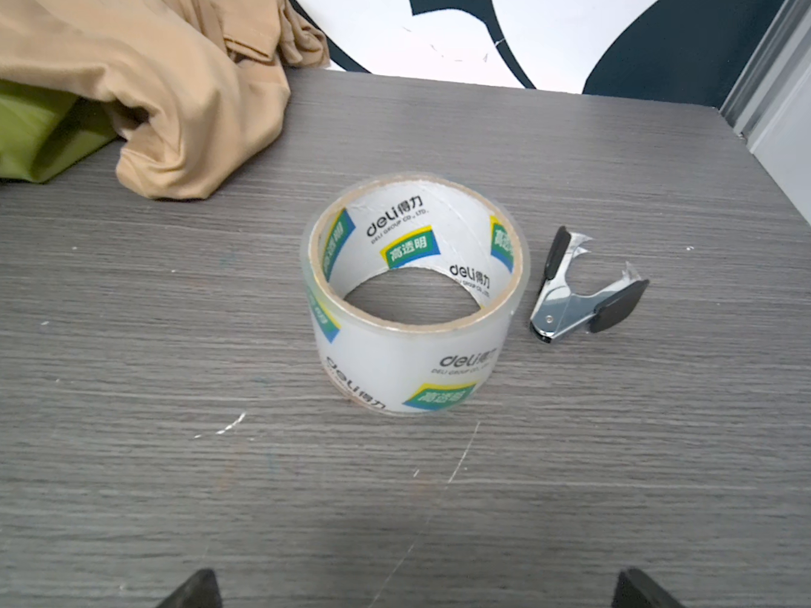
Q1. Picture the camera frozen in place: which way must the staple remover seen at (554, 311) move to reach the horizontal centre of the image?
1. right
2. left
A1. 2

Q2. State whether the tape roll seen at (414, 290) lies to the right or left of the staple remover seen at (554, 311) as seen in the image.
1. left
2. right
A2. 1

